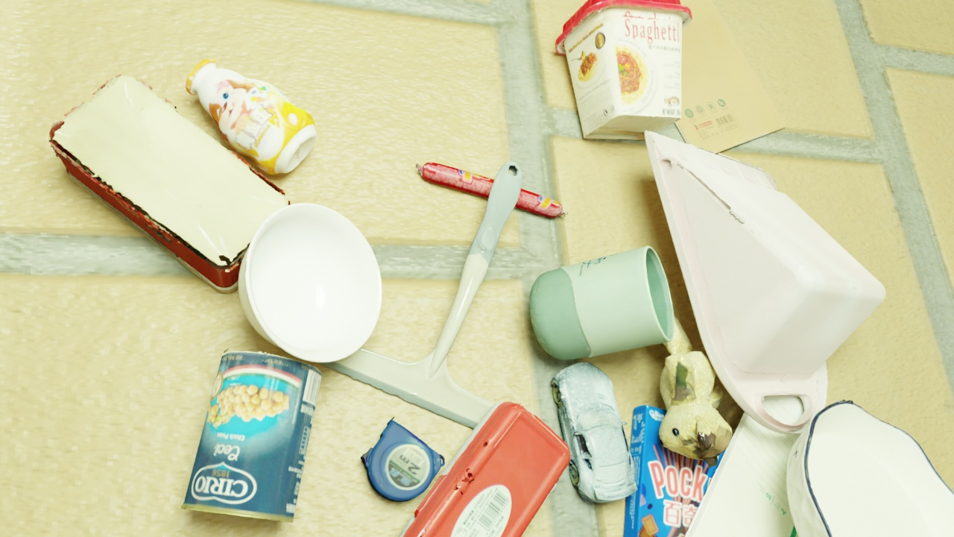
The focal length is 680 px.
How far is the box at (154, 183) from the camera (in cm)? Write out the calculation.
Opposite edges: (54, 125), (239, 269)
Physical size ≈ 18.3 cm
Size in pixels = sqrt((239 - 54)^2 + (269 - 125)^2) = 234 px
Depth = focal length * physical size / size in pixels = 680 * 18.3 / 234 = 53.2 cm
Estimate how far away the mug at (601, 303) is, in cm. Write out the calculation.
Opposite edges: (530, 322), (669, 291)
Physical size ≈ 12.5 cm
Size in pixels = sqrt((669 - 530)^2 + (322 - 291)^2) = 142 px
Depth = focal length * physical size / size in pixels = 680 * 12.5 / 142 = 59.9 cm
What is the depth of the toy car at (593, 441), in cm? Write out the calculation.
Opposite edges: (578, 362), (608, 502)
Physical size ≈ 12.5 cm
Size in pixels = sqrt((608 - 578)^2 + (502 - 362)^2) = 143 px
Depth = focal length * physical size / size in pixels = 680 * 12.5 / 143 = 59.4 cm
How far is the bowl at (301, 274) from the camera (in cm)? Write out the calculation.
Opposite edges: (309, 203), (310, 362)
Physical size ≈ 12.1 cm
Size in pixels = sqrt((310 - 309)^2 + (362 - 203)^2) = 159 px
Depth = focal length * physical size / size in pixels = 680 * 12.1 / 159 = 51.7 cm
